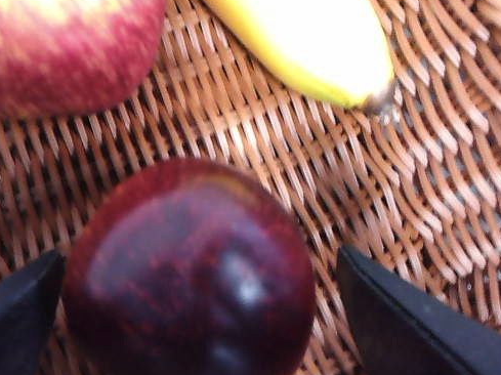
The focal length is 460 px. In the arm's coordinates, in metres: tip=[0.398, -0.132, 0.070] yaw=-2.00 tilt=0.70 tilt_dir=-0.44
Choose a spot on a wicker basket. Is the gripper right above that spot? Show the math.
Wicker basket: pixel (440, 108)
Spot straight below the gripper: (205, 260)
Offset right in the image: about 0.073 m
Offset up in the image: about 0.047 m
Image right, in the arm's axes = (cos(yaw), sin(yaw)) = (cos(-2.00), sin(-2.00)) = (-0.416, -0.909)
Image up, in the arm's axes = (-sin(yaw), cos(yaw)) = (0.909, -0.416)
Move = offset right * image right + offset up * image up = 0.073 * (-0.416, -0.909) + 0.047 * (0.909, -0.416) = (0.012, -0.086) m
Goal = tip + move = (0.398, -0.132) + (0.012, -0.086) = (0.410, -0.218) m
Distance to move = sqrt(0.012^2 + (-0.086)^2) = 0.087 m
Lined up (within 0.02 m)? 0.087 >= 0.02, so no
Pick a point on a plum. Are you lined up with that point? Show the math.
Plum: pixel (189, 277)
Spot straight below the gripper: (205, 260)
Offset right in the image: about -0.004 m
Offset up in the image: about -0.006 m
Image right, in the arm's axes = (cos(yaw), sin(yaw)) = (cos(-2.00), sin(-2.00)) = (-0.416, -0.909)
Image up, in the arm's axes = (-sin(yaw), cos(yaw)) = (0.909, -0.416)
Move = offset right * image right + offset up * image up = -0.004 * (-0.416, -0.909) + (-0.006) * (0.909, -0.416) = (-0.004, 0.006) m
Goal = tip + move = (0.398, -0.132) + (-0.004, 0.006) = (0.394, -0.126) m
Distance to move = sqrt((-0.004)^2 + 0.006^2) = 0.007 m
Lined up (within 0.02 m)? 0.007 < 0.02, so yes
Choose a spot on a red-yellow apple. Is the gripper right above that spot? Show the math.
Red-yellow apple: pixel (25, 0)
Spot straight below the gripper: (205, 260)
Offset right in the image: about -0.040 m
Offset up in the image: about 0.054 m
Image right, in the arm's axes = (cos(yaw), sin(yaw)) = (cos(-2.00), sin(-2.00)) = (-0.416, -0.909)
Image up, in the arm's axes = (-sin(yaw), cos(yaw)) = (0.909, -0.416)
Move = offset right * image right + offset up * image up = -0.040 * (-0.416, -0.909) + 0.054 * (0.909, -0.416) = (0.066, 0.014) m
Goal = tip + move = (0.398, -0.132) + (0.066, 0.014) = (0.464, -0.118) m
Distance to move = sqrt(0.066^2 + 0.014^2) = 0.067 m
Lined up (within 0.02 m)? 0.067 >= 0.02, so no
